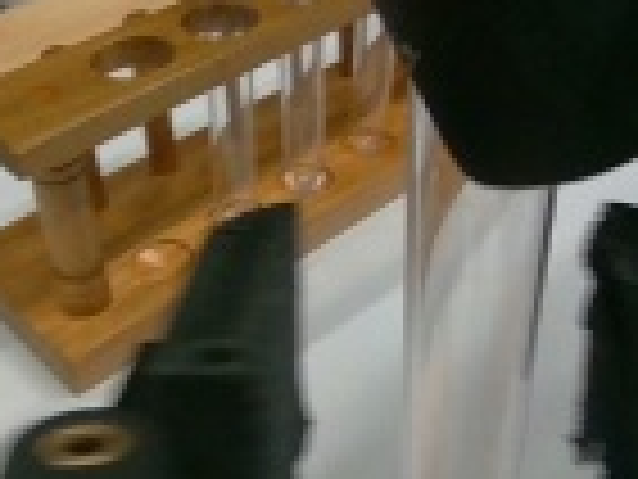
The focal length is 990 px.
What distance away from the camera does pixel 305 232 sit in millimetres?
326

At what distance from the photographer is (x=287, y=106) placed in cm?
31.9

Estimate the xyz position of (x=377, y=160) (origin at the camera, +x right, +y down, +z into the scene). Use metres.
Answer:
(0.021, -0.028, 0.348)

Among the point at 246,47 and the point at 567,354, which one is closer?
the point at 246,47

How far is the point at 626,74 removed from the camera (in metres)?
0.071

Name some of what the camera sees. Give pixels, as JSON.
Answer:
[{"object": "blue-capped test tube", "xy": [477, 368]}]

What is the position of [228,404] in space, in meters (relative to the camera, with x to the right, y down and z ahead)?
(-0.007, 0.013, 0.077)

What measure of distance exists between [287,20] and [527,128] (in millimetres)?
216

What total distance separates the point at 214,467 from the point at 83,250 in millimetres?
208

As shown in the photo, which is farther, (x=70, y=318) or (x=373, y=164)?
(x=373, y=164)

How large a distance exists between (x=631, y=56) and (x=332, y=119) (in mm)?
299

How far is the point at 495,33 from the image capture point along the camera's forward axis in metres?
0.070

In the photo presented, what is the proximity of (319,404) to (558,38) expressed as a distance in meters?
0.221

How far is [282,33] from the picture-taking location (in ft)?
0.911

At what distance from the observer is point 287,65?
1.013 ft

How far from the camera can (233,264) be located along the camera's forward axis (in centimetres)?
9.6

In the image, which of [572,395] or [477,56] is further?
[572,395]

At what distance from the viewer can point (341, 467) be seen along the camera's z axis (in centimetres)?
26.4
